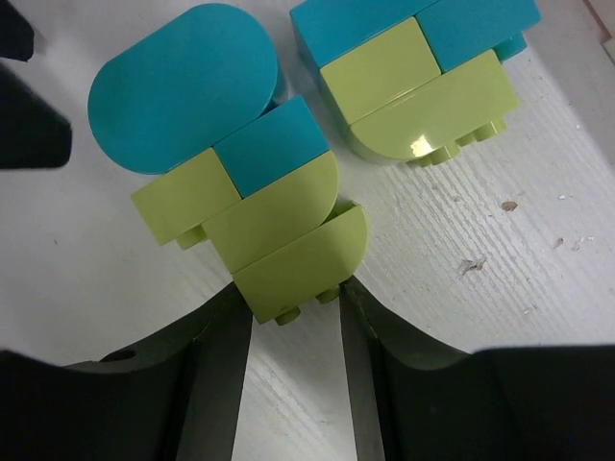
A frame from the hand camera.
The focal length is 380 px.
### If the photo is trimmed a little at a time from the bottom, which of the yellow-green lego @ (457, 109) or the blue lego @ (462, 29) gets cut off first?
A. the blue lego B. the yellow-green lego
B

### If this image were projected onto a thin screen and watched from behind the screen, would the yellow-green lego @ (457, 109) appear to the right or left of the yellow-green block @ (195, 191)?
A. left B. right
A

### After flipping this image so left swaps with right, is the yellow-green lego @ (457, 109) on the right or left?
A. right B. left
B

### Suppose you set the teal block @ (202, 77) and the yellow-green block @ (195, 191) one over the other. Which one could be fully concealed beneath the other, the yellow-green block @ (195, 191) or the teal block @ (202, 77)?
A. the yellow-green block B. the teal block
A

